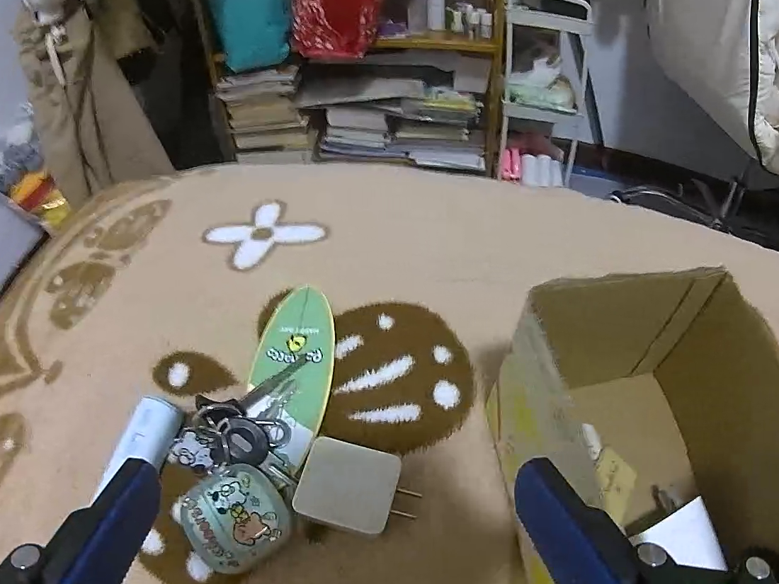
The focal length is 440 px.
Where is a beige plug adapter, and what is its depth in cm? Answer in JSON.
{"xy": [348, 487], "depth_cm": 21.9}
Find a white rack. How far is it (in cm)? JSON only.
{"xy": [547, 82], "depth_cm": 80.9}
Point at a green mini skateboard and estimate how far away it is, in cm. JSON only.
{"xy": [293, 352], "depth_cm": 29.2}
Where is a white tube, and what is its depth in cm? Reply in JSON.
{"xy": [141, 443], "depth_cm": 24.1}
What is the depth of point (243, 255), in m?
0.367
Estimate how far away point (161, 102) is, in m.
1.013
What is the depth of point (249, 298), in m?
0.332
